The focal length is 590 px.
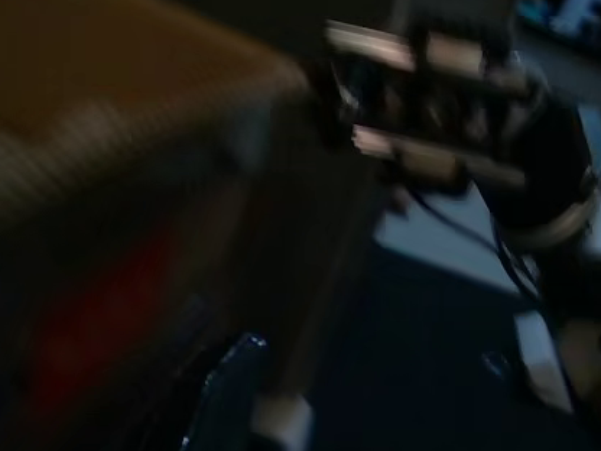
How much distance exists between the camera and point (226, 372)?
0.091m

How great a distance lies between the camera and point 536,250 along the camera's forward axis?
12.40 inches

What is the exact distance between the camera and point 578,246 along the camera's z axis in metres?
0.310

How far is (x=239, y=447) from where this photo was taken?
3.56 inches

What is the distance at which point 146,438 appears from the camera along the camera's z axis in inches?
3.08

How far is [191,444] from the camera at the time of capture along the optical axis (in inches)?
2.89

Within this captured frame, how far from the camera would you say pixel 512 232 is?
0.315 meters

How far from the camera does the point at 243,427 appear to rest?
3.66 inches
